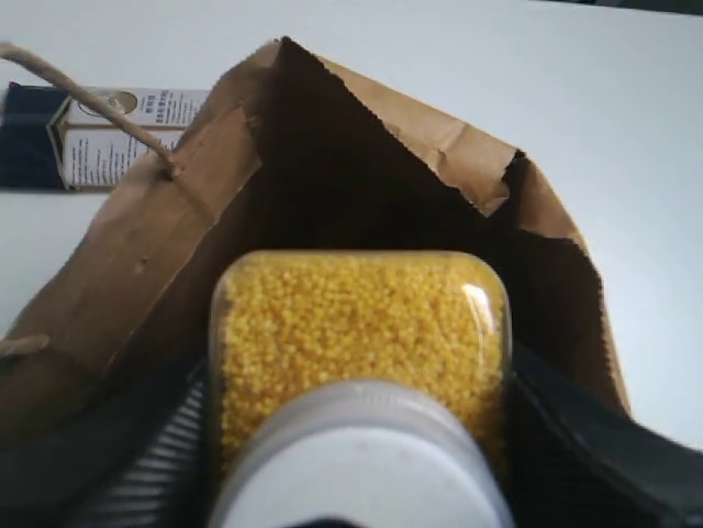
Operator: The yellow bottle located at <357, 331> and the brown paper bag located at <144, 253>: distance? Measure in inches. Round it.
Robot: It comes to 4 in.
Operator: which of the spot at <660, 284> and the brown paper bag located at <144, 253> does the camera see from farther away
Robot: The spot at <660, 284> lies farther out.
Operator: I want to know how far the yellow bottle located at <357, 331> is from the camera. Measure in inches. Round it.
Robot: Roughly 4 in.
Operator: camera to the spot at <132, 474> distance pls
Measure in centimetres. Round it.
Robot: Roughly 7 cm.
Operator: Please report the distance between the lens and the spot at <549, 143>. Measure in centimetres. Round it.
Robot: Close to 48 cm.
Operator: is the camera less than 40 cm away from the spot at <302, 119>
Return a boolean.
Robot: true
